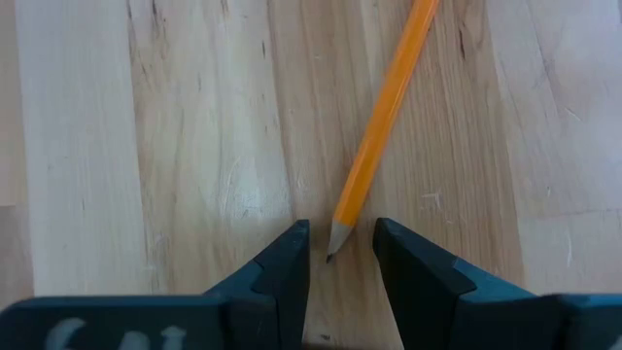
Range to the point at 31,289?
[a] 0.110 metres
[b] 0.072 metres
[a] 0.110 metres
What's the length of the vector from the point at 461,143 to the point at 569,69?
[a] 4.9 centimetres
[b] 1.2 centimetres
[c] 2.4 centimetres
[a] 4.9 centimetres
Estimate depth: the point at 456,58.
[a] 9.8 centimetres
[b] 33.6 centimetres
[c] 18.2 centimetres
[a] 9.8 centimetres
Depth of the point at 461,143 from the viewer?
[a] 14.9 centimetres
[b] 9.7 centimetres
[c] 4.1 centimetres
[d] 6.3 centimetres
[b] 9.7 centimetres
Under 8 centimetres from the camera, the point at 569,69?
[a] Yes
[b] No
[b] No
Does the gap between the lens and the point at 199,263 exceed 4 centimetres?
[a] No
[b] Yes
[b] Yes
